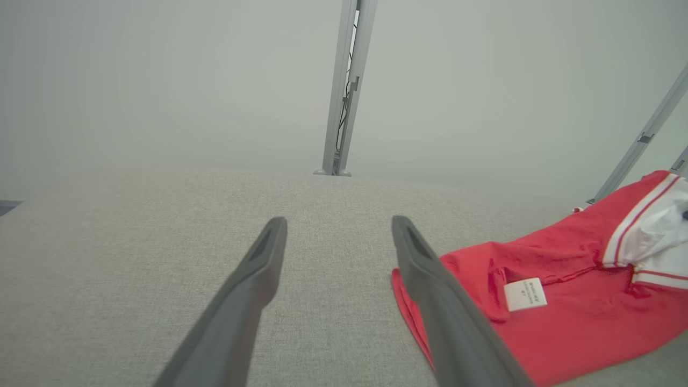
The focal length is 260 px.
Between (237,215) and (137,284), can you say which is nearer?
(137,284)

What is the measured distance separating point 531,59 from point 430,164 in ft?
1.213

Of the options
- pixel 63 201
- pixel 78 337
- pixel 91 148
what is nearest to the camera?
pixel 78 337

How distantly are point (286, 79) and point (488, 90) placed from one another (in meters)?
0.529

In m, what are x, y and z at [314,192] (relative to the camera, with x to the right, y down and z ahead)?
(-0.043, 0.010, 0.406)

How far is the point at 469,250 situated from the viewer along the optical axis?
0.288 meters

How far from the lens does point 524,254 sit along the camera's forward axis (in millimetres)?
300

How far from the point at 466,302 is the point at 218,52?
0.679 meters

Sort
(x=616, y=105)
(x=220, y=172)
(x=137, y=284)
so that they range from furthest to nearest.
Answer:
(x=616, y=105) → (x=220, y=172) → (x=137, y=284)

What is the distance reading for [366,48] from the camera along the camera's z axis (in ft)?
2.014

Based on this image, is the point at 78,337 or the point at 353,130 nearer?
the point at 78,337

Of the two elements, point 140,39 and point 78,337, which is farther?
point 140,39

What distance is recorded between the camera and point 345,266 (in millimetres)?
275

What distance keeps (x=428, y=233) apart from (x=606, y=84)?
0.830 metres

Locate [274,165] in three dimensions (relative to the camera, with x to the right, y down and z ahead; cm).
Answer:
(-18.8, -5.6, 74.1)

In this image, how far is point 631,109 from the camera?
2.535ft

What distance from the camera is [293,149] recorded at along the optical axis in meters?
0.721

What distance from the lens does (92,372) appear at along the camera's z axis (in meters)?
0.165

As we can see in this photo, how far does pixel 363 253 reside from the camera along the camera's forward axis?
11.60 inches

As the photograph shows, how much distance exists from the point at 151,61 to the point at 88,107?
0.656 ft

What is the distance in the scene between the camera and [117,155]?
67.1 centimetres

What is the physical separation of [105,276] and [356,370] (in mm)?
231

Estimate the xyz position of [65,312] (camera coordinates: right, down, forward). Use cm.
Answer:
(-21.8, 10.0, 19.5)
